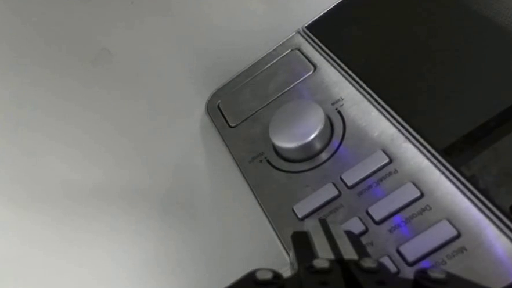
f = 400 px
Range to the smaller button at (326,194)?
7.4 inches
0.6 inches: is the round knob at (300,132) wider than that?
Yes
